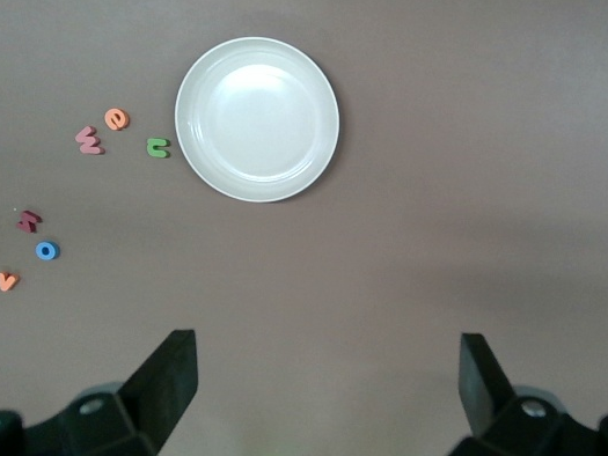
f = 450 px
The gripper must shift which way to line up with the beige plate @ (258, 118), left or right? Answer in a sentence.
The side of the gripper that the beige plate is on is the left.
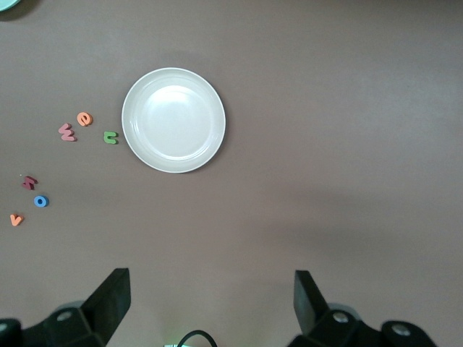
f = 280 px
The gripper must shift which way to line up with the beige plate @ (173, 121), left or right? Answer in a sentence.
The side of the gripper that the beige plate is on is the left.
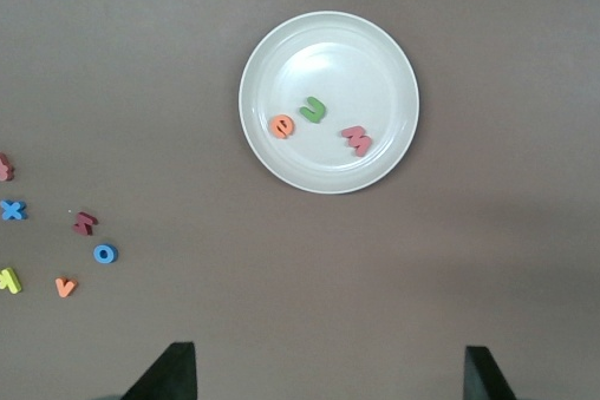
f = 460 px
The gripper must shift which way to line up with the beige plate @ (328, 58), left or right? Answer in a sentence.
The side of the gripper that the beige plate is on is the left.
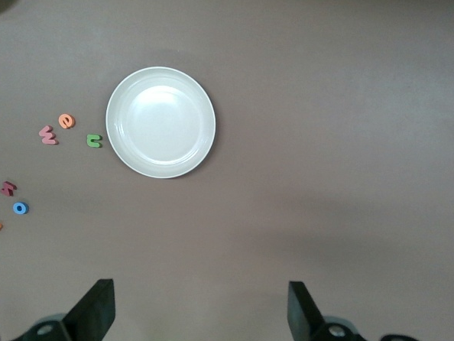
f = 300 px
The gripper must shift which way to line up with the beige plate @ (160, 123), left or right? Answer in a sentence.
The side of the gripper that the beige plate is on is the left.
